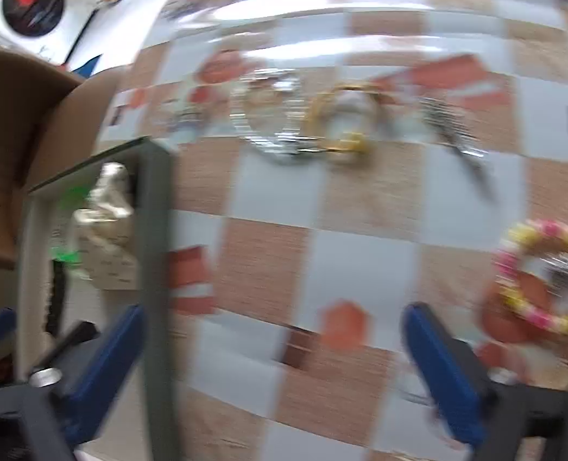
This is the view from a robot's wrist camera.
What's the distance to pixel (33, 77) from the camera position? 57.5 cm
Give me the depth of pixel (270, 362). 20.3 cm
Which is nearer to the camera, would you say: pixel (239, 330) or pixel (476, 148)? pixel (476, 148)
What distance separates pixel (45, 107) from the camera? 66.0 cm
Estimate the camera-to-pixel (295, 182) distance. 22.5 cm
